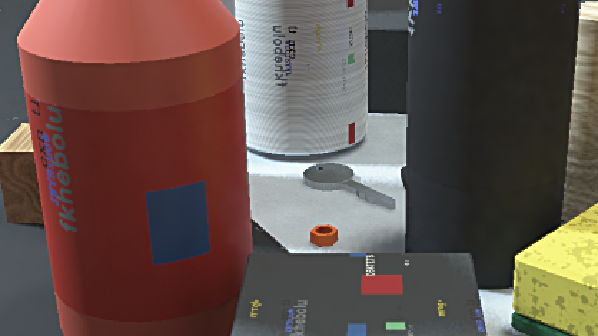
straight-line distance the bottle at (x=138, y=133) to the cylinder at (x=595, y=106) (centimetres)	18.8
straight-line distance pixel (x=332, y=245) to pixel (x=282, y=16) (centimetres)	11.4
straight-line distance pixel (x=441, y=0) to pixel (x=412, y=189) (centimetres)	7.5
